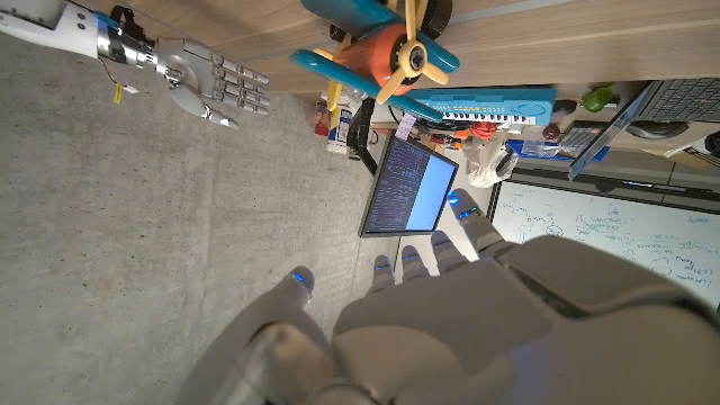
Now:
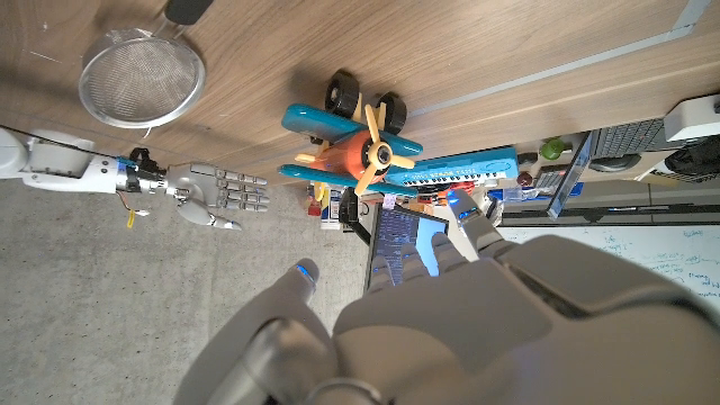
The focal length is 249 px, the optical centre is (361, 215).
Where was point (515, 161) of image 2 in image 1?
[552, 106]
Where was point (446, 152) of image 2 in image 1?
[478, 81]
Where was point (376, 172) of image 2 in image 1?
[403, 81]
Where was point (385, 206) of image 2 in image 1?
[398, 135]
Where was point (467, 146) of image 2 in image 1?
[505, 78]
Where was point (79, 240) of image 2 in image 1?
[72, 113]
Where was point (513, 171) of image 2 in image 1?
[545, 118]
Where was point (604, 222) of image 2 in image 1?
[614, 194]
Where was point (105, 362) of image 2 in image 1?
[111, 240]
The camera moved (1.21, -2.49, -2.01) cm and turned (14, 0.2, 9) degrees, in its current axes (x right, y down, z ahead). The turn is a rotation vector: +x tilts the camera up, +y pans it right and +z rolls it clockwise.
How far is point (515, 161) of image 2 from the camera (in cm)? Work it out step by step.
In image 1: (552, 106)
Lens distortion: small, but non-square pixels can throw off triangulation
Depth by eye ≈ 69.6 cm
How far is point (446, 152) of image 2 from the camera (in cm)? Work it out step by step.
In image 1: (478, 81)
Lens distortion: small, but non-square pixels can throw off triangulation
Depth by eye ≈ 68.1 cm
